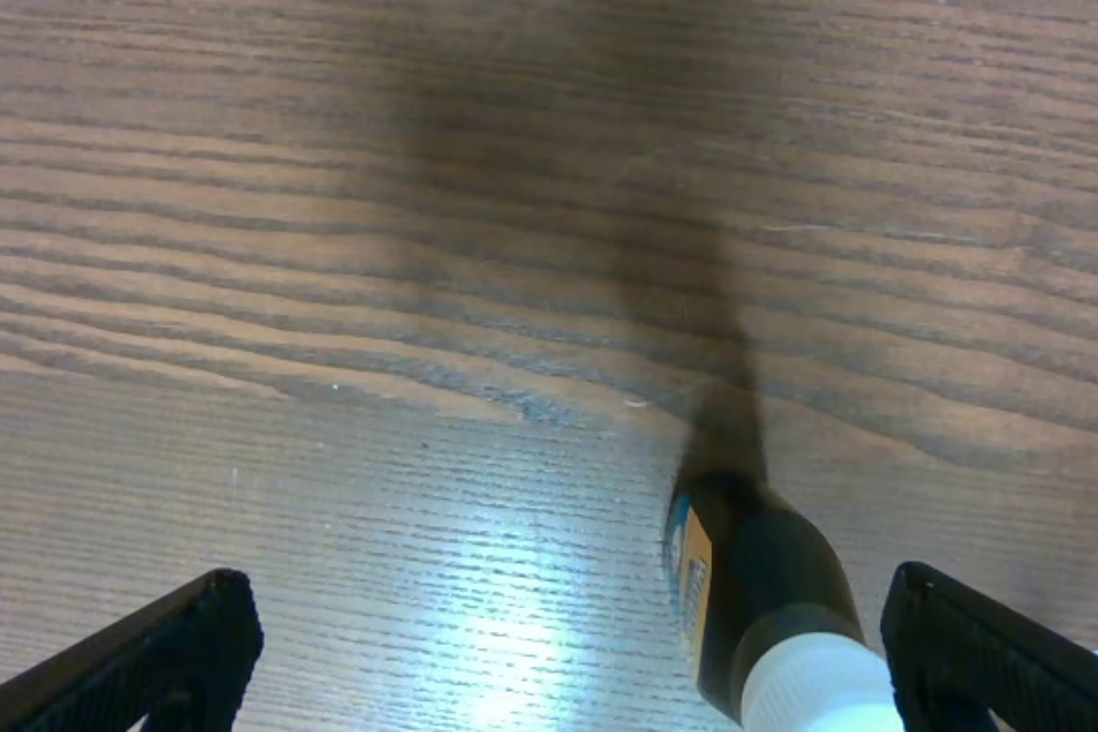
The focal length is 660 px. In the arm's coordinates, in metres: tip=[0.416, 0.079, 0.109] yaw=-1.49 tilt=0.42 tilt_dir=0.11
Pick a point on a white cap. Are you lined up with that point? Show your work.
White cap: at (818, 690)
Where the gripper would land: (556, 456)
Error right in the image ≈ 0.044 m
Error up in the image ≈ -0.018 m
Image right, in the arm's axes = (cos(yaw), sin(yaw)) = (cos(-1.49), sin(-1.49)) = (0.081, -0.997)
Image up, in the arm's axes = (-sin(yaw), cos(yaw)) = (0.997, 0.081)
Move = error right × image right + error up × image up = 0.044 × (0.081, -0.997) + (-0.018) × (0.997, 0.081) = (-0.014, -0.045) m
New position = tip + move = (0.416, 0.079) + (-0.014, -0.045) = (0.402, 0.034) m
Length of the move = √((-0.014)² + (-0.045)²) = 0.047 m
Lined up (within 0.02 m)? 0.047 ≥ 0.02, so no
